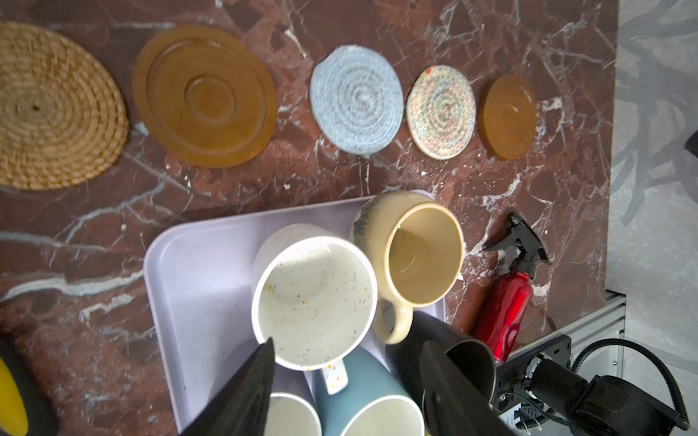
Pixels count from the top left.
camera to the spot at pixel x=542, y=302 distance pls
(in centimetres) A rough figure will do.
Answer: Roughly 43 centimetres.
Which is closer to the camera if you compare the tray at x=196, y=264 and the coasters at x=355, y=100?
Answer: The tray.
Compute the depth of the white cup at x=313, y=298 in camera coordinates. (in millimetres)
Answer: Roughly 260 millimetres.
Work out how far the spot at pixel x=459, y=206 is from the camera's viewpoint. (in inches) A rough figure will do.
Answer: Roughly 13 inches.
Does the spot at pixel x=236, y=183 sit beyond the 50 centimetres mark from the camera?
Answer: No.
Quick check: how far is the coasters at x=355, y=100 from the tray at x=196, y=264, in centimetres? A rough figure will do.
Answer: Roughly 22 centimetres.
